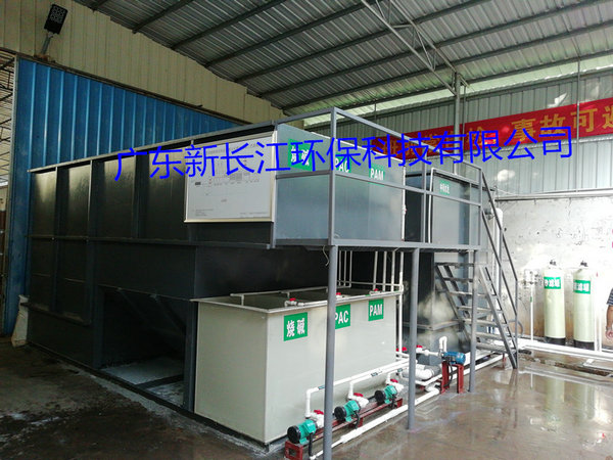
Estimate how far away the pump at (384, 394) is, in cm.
440.6
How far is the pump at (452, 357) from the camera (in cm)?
510.2
